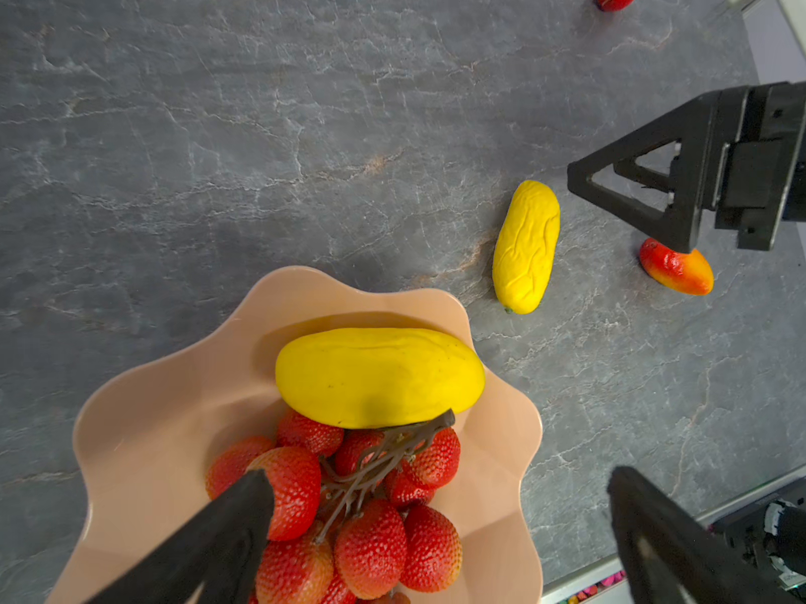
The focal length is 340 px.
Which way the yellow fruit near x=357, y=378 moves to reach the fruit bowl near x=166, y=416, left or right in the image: left.
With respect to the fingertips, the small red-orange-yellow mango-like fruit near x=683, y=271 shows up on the right side of the frame.
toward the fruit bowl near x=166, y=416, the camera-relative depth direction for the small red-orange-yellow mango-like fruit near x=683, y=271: closer
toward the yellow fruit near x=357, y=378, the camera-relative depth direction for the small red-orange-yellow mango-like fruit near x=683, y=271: closer
